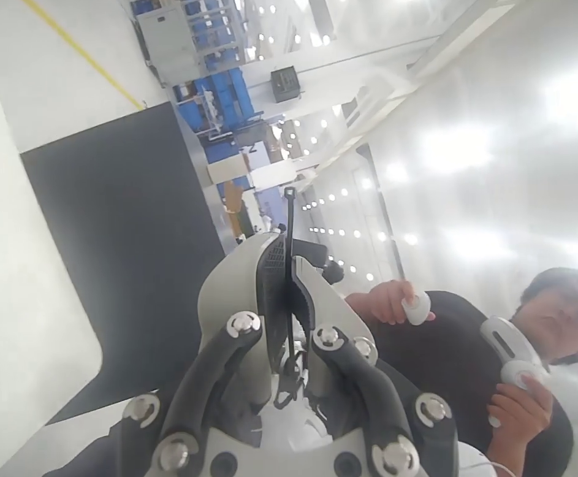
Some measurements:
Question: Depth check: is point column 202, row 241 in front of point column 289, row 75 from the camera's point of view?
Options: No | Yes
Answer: Yes

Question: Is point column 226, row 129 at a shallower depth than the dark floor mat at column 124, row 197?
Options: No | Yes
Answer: No

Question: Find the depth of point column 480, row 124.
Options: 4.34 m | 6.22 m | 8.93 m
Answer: 4.34 m

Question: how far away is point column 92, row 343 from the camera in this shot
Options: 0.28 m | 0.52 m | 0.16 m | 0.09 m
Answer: 0.52 m

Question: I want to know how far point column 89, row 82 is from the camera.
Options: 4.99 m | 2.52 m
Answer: 2.52 m

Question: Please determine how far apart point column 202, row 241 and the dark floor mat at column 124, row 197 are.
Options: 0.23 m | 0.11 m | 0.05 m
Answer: 0.23 m

